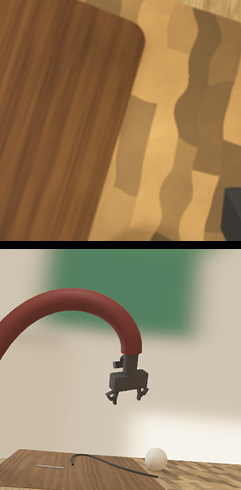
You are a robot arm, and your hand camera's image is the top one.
<question>If you measured straight from pixel (117, 95) to pixel (150, 20) with a ruler, what would you get?</question>
<answer>2.6 in.</answer>
<question>I want to know how far pixel (150, 20) is from the camera.</question>
<answer>13.0 in.</answer>
<question>How far does the camera sit from pixel (171, 25)?</question>
<answer>13.2 in.</answer>
<question>I want to know how far pixel (117, 95) is from the camera.</question>
<answer>12.5 in.</answer>
<question>Roughly how far is pixel (171, 25) from pixel (87, 127) in the actual scene?</question>
<answer>4.3 in.</answer>
<question>From where this photo was taken, how far away is pixel (87, 127)?</question>
<answer>12.2 in.</answer>
